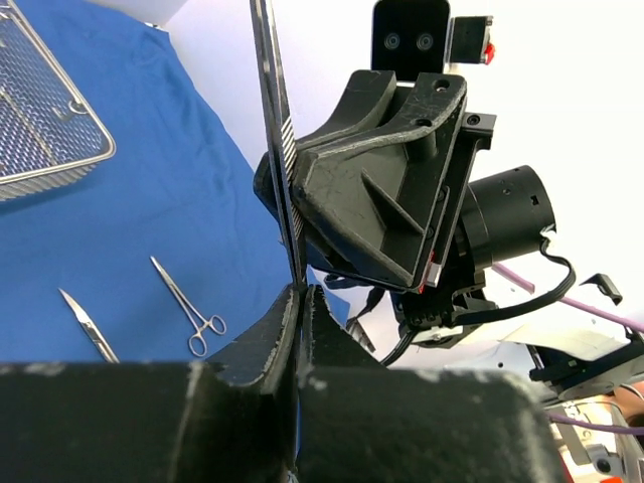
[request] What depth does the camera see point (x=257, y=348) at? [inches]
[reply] Point (x=257, y=348) sits about 3.4 in away.
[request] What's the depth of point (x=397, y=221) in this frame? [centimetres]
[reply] Around 16.1 cm.
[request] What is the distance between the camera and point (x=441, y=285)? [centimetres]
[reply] Somewhere near 28.5 cm.
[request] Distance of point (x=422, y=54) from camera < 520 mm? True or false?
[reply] true
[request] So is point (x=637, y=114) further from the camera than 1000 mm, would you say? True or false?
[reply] false
